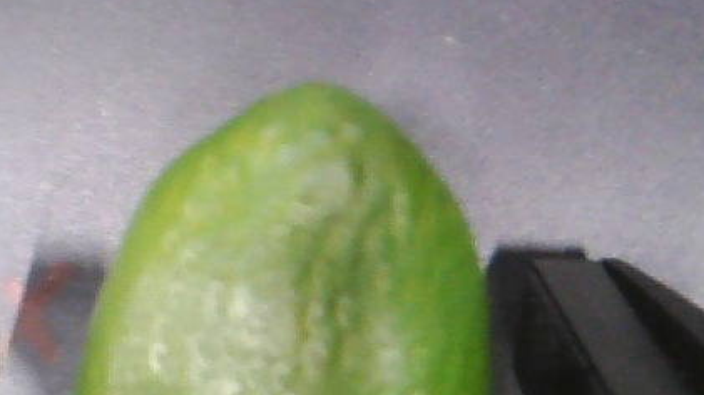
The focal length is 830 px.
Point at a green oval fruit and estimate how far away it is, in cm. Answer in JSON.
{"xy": [285, 372], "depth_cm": 9.1}
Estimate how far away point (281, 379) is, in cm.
9.1
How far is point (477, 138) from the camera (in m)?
0.150
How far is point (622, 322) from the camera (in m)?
0.100
